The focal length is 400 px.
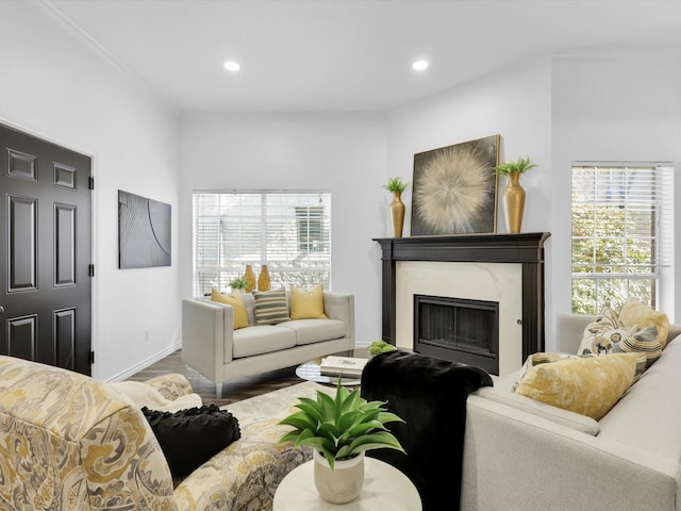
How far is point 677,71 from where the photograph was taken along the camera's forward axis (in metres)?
3.56

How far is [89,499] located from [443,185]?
13.6 feet

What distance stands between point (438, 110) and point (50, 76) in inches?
141

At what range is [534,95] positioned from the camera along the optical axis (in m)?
3.66

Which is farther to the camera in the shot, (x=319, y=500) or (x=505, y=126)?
(x=505, y=126)

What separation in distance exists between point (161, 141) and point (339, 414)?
4400 millimetres

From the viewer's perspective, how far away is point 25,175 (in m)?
2.65

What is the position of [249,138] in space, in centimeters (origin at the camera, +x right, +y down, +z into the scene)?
(-115, -147, 502)

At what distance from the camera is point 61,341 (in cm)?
299

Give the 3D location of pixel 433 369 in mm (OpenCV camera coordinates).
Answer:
(339, 416, 1444)

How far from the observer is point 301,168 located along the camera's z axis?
504 centimetres

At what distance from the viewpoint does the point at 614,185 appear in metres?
3.68

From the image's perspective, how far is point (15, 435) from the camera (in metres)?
0.81

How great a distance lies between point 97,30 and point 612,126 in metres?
4.45

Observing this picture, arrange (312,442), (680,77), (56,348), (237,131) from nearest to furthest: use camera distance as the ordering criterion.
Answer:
(312,442)
(56,348)
(680,77)
(237,131)

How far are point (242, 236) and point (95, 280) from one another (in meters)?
1.93

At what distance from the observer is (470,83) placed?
413 cm

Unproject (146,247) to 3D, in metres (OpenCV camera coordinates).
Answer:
(-2.05, -0.08, 4.18)

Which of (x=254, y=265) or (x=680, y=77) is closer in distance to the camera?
(x=680, y=77)

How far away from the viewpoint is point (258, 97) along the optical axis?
4.51 m

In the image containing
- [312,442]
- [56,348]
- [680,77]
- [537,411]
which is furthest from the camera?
[680,77]

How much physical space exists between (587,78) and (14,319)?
16.1ft

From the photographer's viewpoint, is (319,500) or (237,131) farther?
(237,131)
